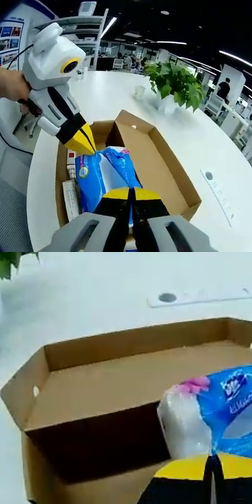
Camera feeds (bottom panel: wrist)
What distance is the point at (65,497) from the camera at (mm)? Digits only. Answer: 214
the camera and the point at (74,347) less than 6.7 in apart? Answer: No.
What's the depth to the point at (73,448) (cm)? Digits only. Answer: 21
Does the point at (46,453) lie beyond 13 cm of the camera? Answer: Yes.
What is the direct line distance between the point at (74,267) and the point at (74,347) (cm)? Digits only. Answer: 45
